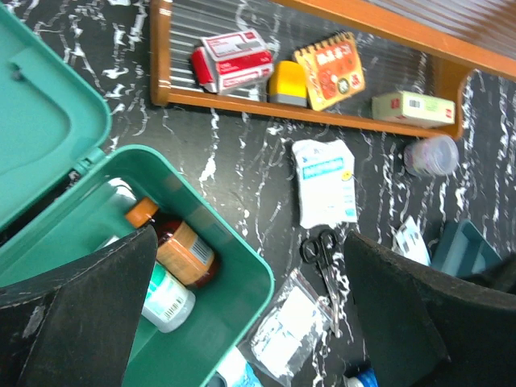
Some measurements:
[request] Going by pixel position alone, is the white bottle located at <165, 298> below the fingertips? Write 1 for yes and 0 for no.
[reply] 1
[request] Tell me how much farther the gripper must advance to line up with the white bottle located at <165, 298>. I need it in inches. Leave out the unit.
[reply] 1
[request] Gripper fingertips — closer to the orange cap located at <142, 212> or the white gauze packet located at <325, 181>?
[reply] orange cap
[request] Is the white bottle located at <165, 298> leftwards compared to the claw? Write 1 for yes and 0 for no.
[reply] 1
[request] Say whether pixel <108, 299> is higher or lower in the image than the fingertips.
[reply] lower
